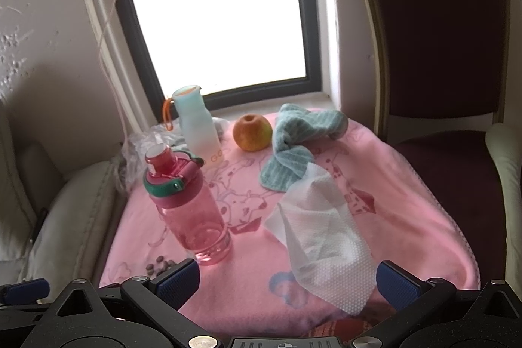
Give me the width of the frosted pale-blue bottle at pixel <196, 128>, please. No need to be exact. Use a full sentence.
In reality, the frosted pale-blue bottle at pixel <196, 128> is 7 centimetres wide.
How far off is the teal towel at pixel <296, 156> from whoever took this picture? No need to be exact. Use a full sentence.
The camera is separated from the teal towel at pixel <296, 156> by 48 centimetres.
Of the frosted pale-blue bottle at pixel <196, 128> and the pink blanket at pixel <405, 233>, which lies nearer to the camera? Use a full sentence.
Weighing the frosted pale-blue bottle at pixel <196, 128> against the pink blanket at pixel <405, 233> for camera distance, the nearer is the pink blanket.
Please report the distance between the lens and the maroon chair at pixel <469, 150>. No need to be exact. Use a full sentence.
Along the camera's viewing axis, the maroon chair at pixel <469, 150> is 50 centimetres out.
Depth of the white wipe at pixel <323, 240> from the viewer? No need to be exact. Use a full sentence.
From the viewpoint of this photo, the white wipe at pixel <323, 240> is 39 centimetres away.
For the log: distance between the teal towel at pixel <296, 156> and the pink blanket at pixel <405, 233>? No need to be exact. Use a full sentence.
The distance of the teal towel at pixel <296, 156> from the pink blanket at pixel <405, 233> is about 22 centimetres.
